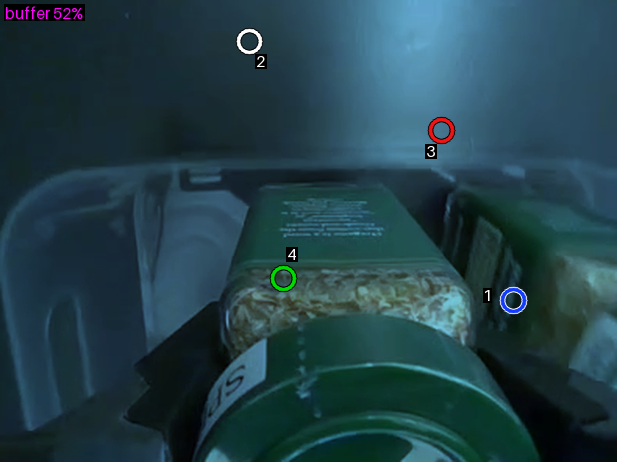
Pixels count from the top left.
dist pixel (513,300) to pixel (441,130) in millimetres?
80

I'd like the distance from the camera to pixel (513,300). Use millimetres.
139

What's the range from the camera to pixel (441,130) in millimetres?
194

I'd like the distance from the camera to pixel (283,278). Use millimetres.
84

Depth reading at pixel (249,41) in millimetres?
183

